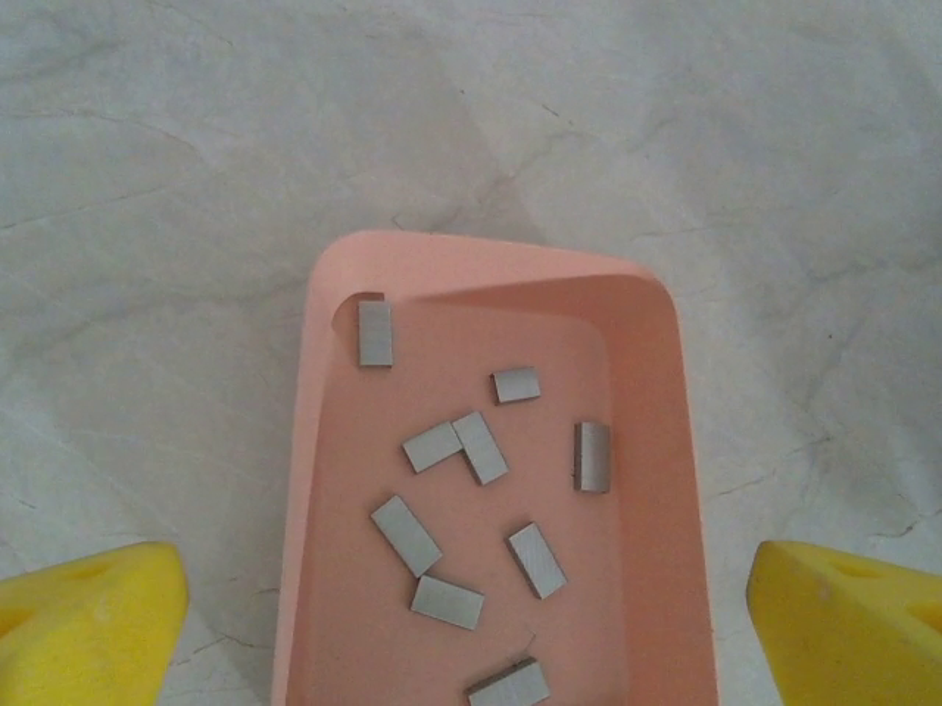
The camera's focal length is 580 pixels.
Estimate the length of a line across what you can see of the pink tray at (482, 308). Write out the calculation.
Actual size: about 15.1 cm
Edge pixels: (494, 241), (494, 669)
Size in pixels = 669 - 241 = 428 px
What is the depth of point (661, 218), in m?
0.28
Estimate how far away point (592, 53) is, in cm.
29.5
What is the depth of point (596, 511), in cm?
22.6
